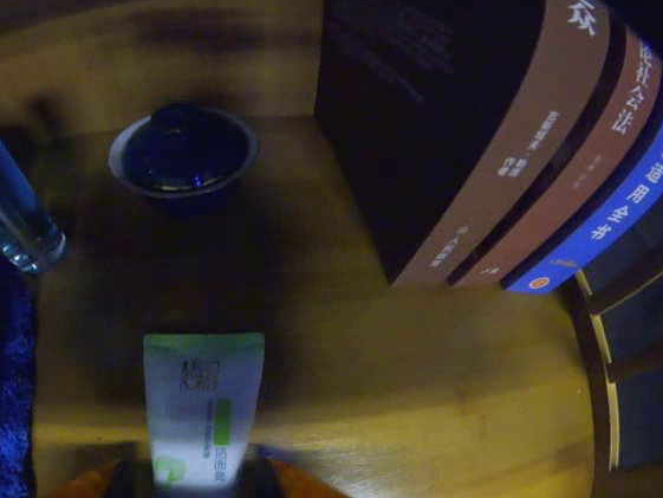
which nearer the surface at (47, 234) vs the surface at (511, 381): the surface at (47, 234)
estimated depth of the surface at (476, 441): 158 millimetres
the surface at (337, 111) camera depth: 239 millimetres
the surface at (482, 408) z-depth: 169 millimetres
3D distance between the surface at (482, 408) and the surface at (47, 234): 239 millimetres
